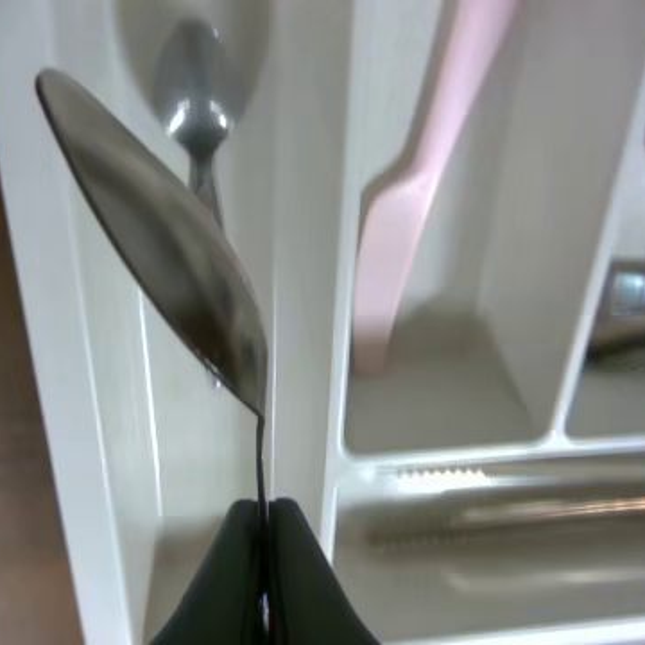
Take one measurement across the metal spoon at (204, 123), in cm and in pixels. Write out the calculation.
Actual size ≈ 2.5 cm
Edges: (173, 137), (242, 107)
Apparent size = √((242 − 173)² + (137 − 107)²) = 75 px
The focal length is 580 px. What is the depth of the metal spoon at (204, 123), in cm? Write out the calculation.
Depth = focal length × actual size ÷ apparent size = 580 × 2.5 ÷ 75 = 19.3 cm
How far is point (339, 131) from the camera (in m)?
0.189
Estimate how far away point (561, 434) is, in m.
0.210
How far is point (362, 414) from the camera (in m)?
0.217
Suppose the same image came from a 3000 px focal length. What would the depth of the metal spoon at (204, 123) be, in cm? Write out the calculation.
Depth = focal length × actual size ÷ apparent size = 3000 × 2.5 ÷ 75 = 100.0 cm
